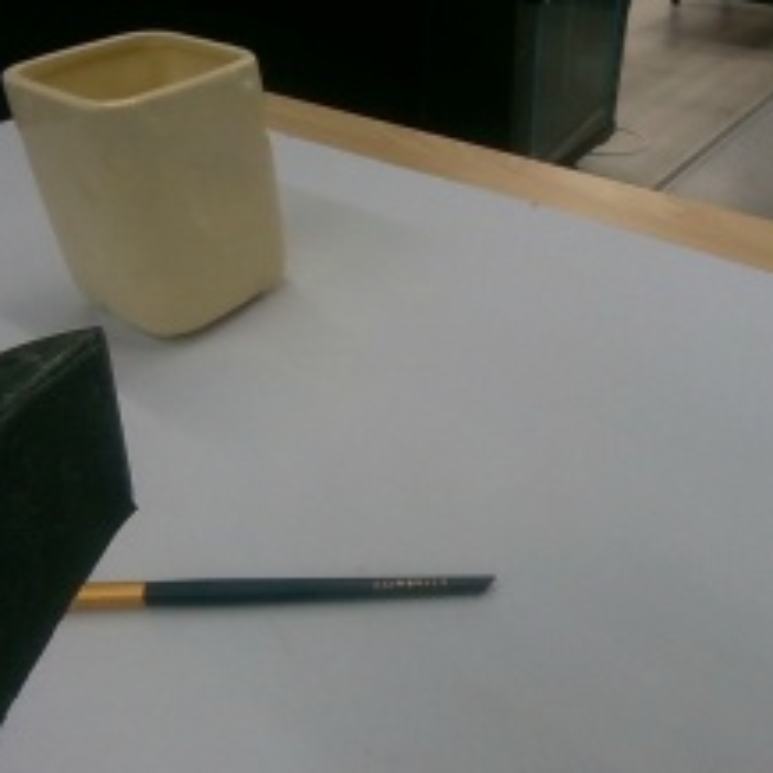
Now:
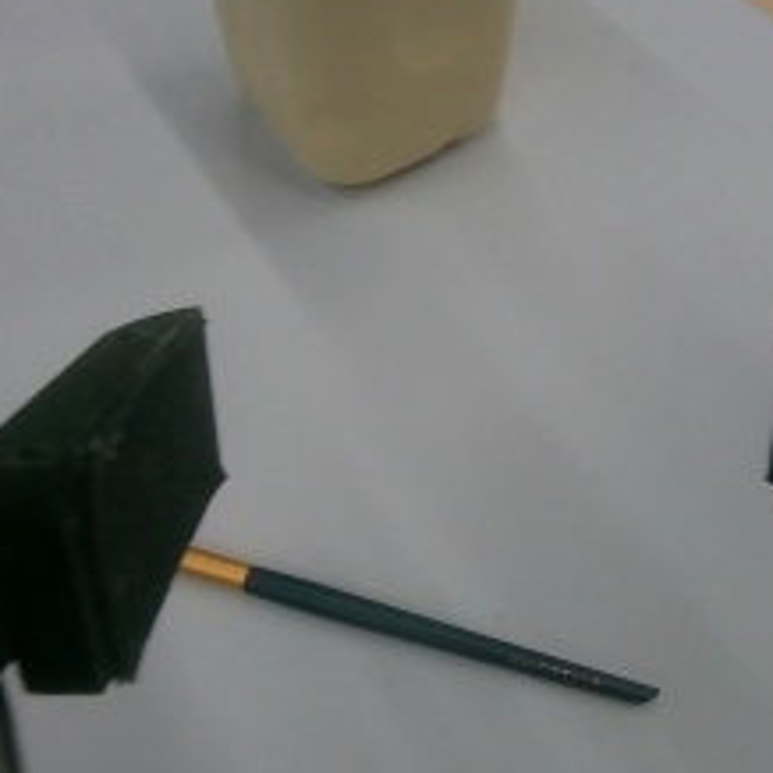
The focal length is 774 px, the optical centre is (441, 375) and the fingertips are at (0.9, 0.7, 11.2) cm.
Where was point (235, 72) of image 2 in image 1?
[77, 281]
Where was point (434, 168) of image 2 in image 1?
[246, 316]
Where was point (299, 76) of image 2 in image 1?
[127, 247]
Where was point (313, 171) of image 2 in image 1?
[149, 329]
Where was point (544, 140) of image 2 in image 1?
[327, 283]
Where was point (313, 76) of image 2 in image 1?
[138, 244]
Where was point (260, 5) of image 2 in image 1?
[91, 204]
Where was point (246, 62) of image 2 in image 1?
[85, 264]
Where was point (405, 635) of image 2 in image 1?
[289, 598]
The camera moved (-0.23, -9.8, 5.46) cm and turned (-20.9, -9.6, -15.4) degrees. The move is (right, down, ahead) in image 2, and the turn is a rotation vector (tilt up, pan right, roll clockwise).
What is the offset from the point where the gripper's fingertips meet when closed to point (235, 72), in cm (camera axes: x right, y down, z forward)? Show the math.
Same point in image 1: (77, 281)
Lens distortion: small
Corrected for the turn = (77, 281) rotated by (20.9, 9.6, 15.4) degrees = (266, -103)
Disparity in y = -103 − 72 = -175 px
Pixels from centre = -103 − 375 = -478 px
Depth = (focal length × move down − pixels from centre × move ahead) / disparity = (774 × (-9.8) − (-478) × 5.46) / (-175) = (-7585.2 − (-2609.88)) / (-175) = -4975.32 / (-175) = 28.4 cm
Right of the camera = (x − centre x) × depth / focal length = (235 − 441) × 28.4 / 774 = -7.6 cm
Down from the camera = (y − centre y) × depth / focal length = (72 − 375) × 28.4 / 774 = -11.1 cm
From the fingertips = (right, down, depth) − fingertips = (-7.6, -11.1, 28.4) − (0.9, 0.7, 11.2) = (-8.5, -11.8, 17.2) cm
Is that point where the fingertips would close? no
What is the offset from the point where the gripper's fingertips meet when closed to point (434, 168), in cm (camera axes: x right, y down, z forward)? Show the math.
Same point in image 1: (246, 316)
Lens distortion: small
Corrected for the turn = (246, 316) rotated by (20.9, 9.6, 15.4) degrees = (430, -20)
Disparity in y = -20 − 168 = -188 px
Pixels from centre = -20 − 375 = -395 px
Depth = (focal length × move down − pixels from centre × move ahead) / disparity = (774 × (-9.8) − (-395) × 5.46) / (-188) = (-7585.2 − (-2156.7)) / (-188) = -5428.5 / (-188) = 28.9 cm
Right of the camera = (x − centre x) × depth / focal length = (434 − 441) × 28.9 / 774 = -0.3 cm
Down from the camera = (y − centre y) × depth / focal length = (168 − 375) × 28.9 / 774 = -7.7 cm
From the fingertips = (right, down, depth) − fingertips = (-0.3, -7.7, 28.9) − (0.9, 0.7, 11.2) = (-1.2, -8.4, 17.7) cm
Is that point where the fingertips would close? no
